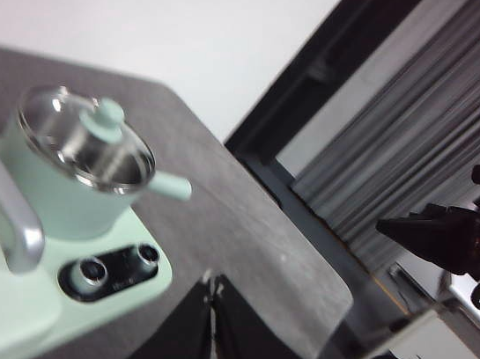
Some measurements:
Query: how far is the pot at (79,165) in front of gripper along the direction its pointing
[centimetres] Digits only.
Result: 27.3
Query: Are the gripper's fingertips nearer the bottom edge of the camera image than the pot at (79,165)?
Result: yes
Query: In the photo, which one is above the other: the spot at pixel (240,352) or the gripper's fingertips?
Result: the gripper's fingertips
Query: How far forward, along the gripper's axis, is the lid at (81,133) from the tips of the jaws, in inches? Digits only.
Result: 11.9
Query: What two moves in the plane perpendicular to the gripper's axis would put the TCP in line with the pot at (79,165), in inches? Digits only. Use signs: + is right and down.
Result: (-5.2, 1.6)
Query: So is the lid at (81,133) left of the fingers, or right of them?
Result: left
